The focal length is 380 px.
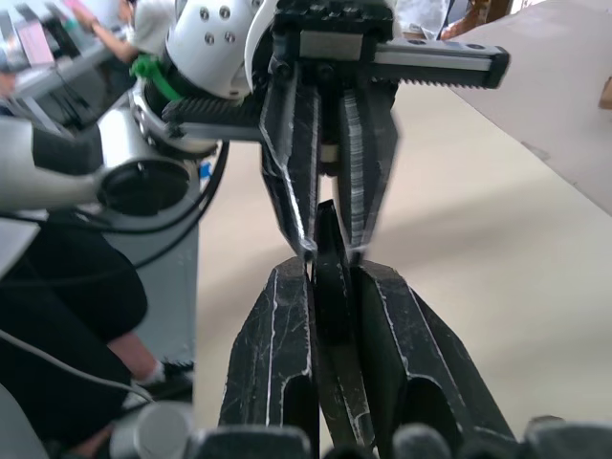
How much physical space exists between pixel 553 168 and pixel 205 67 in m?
0.363

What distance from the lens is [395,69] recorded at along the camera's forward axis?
128 mm

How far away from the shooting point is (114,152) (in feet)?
0.869

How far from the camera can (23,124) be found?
0.271m

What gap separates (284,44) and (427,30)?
1001 mm

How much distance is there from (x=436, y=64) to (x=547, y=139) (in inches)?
14.69

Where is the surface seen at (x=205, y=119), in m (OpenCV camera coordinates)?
(-0.037, -0.039, 0.141)

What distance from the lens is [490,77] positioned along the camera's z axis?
0.437 ft

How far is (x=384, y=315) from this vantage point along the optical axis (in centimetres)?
6.8

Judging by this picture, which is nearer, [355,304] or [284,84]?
[355,304]

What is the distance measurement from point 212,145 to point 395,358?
0.249m

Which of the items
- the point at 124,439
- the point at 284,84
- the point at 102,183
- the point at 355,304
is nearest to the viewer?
the point at 355,304

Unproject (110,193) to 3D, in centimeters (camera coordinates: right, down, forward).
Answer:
(-14.2, -2.2, 27.3)

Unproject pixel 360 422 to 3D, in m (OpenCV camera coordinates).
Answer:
(0.012, 0.042, 0.078)

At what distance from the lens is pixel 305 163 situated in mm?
99

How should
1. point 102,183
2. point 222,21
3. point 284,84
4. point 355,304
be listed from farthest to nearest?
1. point 102,183
2. point 222,21
3. point 284,84
4. point 355,304

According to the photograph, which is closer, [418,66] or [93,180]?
[418,66]

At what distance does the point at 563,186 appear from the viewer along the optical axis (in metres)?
0.363

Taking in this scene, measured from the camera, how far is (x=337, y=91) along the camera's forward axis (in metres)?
0.126

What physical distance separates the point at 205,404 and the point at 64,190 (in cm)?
20.3

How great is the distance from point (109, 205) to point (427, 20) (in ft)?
3.134

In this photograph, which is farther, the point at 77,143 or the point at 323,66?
the point at 77,143

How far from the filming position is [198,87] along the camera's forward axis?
22.4 cm
